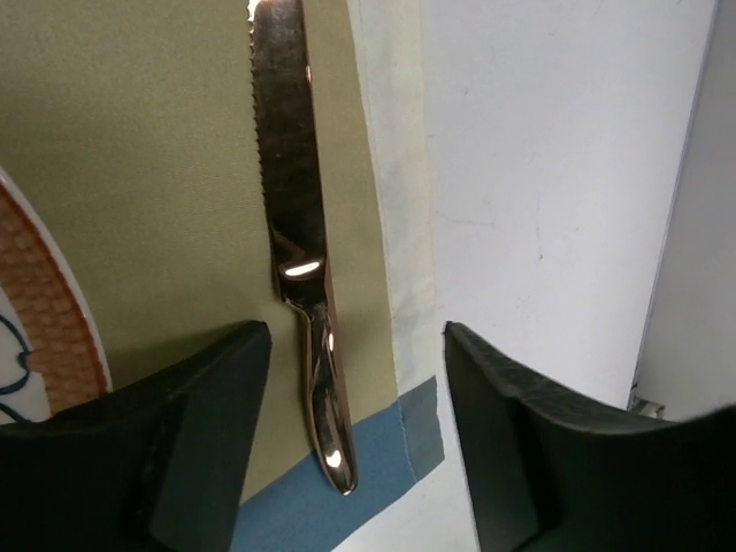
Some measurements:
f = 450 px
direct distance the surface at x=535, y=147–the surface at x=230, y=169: 14.7cm
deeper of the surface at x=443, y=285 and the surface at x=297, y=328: the surface at x=443, y=285
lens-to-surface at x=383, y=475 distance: 21.3cm
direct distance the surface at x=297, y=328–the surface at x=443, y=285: 7.3cm
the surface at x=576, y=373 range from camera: 33.6cm
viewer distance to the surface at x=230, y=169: 11.9cm
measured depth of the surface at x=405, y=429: 21.1cm
